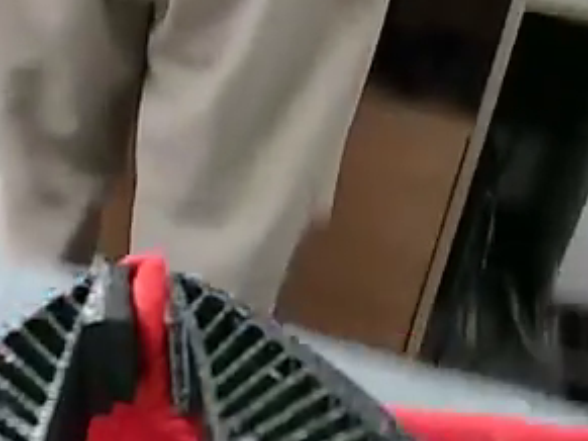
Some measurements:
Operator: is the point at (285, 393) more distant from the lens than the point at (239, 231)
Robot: no
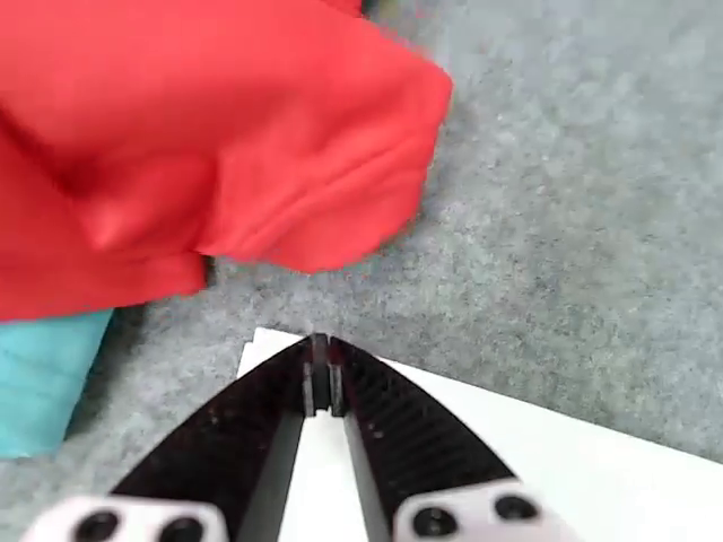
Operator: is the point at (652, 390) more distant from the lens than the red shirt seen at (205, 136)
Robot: yes
